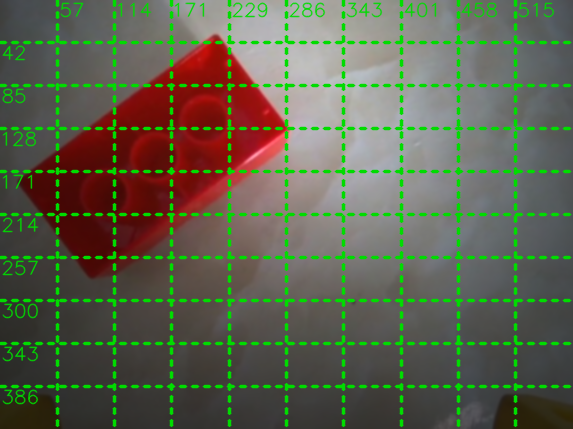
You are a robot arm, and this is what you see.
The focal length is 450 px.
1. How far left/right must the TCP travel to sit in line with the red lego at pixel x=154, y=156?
Left: 3.2 centimetres.
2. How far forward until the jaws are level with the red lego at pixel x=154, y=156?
4.8 centimetres.
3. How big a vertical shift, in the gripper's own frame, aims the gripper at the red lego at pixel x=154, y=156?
Up: 4.4 centimetres.
